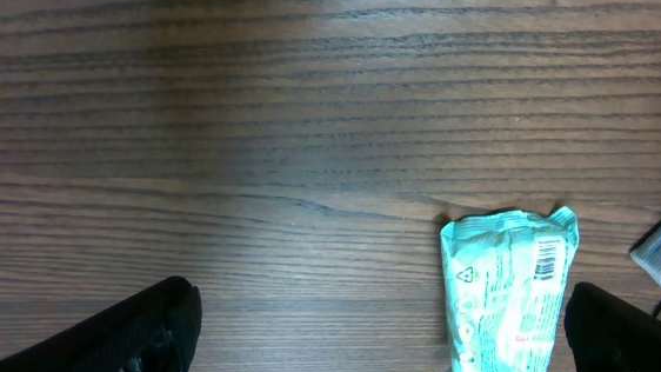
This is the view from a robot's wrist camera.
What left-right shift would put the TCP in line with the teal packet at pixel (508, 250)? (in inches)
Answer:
Right 2.7 inches
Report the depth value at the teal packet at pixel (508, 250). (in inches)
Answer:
About 7.9 inches
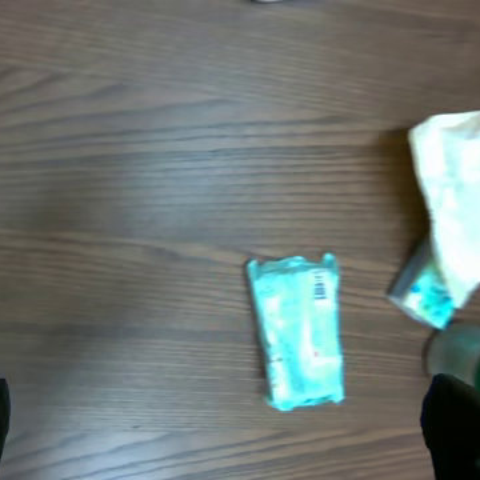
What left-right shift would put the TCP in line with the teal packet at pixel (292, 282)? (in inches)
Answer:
Right 2.7 inches
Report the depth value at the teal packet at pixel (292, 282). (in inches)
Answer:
About 14.0 inches
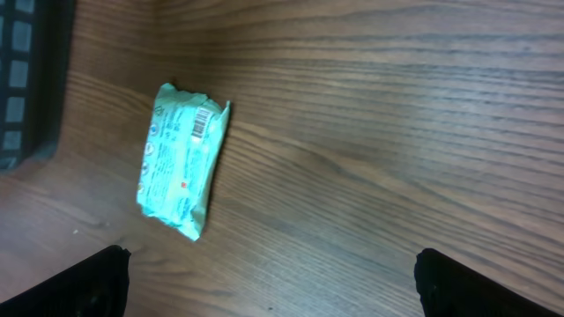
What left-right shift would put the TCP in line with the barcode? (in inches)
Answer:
Left 2.6 inches
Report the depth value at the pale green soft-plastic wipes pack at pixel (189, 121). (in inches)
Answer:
About 9.8 inches
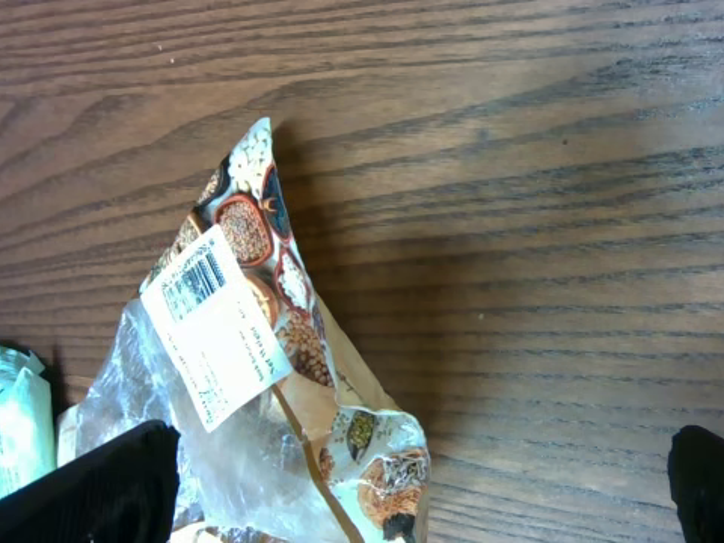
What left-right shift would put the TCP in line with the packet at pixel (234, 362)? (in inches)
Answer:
Left 2.2 inches
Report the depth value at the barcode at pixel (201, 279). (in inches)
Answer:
About 5.5 inches
